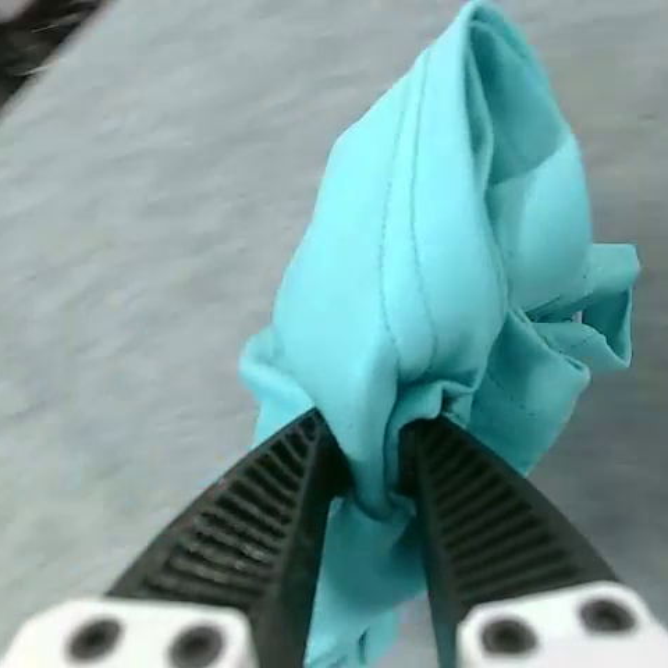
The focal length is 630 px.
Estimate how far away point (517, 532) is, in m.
0.093
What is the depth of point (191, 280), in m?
0.300
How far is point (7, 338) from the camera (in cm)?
31.7
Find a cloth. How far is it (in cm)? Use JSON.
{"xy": [450, 288], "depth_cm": 11.3}
